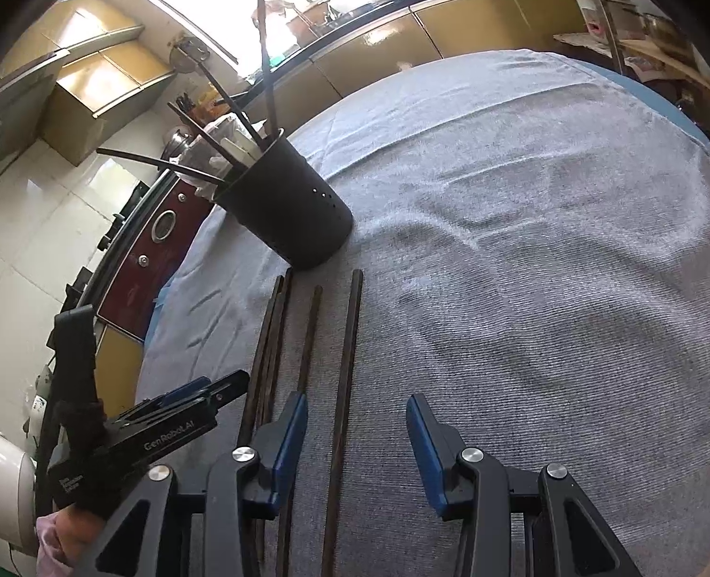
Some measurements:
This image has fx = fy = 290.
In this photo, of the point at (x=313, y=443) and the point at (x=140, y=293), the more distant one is the point at (x=140, y=293).
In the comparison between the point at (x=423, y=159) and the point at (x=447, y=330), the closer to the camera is the point at (x=447, y=330).
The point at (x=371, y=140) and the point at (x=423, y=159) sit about 11.8 centimetres from each other.
